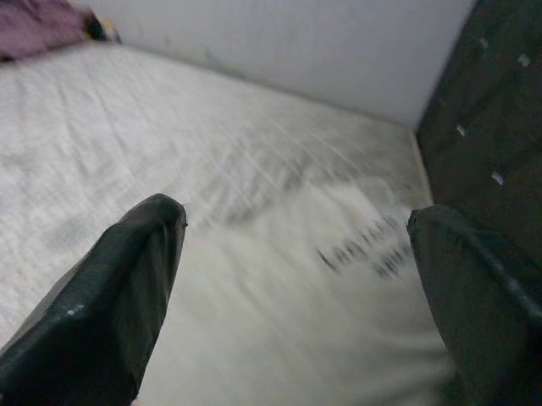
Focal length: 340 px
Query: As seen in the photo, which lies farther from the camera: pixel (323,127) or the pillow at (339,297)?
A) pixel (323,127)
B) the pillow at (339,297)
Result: A
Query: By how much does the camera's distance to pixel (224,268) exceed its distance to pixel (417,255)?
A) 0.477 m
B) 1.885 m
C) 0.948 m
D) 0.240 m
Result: D
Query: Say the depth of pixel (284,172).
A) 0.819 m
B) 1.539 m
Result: A
